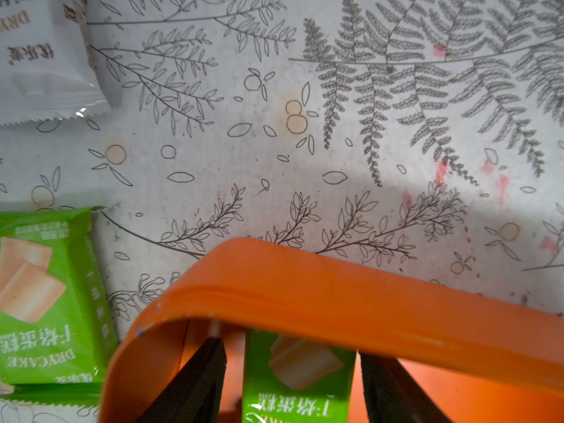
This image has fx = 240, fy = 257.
Prompt: If I push the green packet at column 28, row 253 from its left side, will it move toward the centre or away from the centre of the photo?
Response: toward the centre

Prompt: Would a gripper starting at the left edge of the image have less or more risk of hitting the white packet at column 14, row 41 than one at the right edge?
Response: more

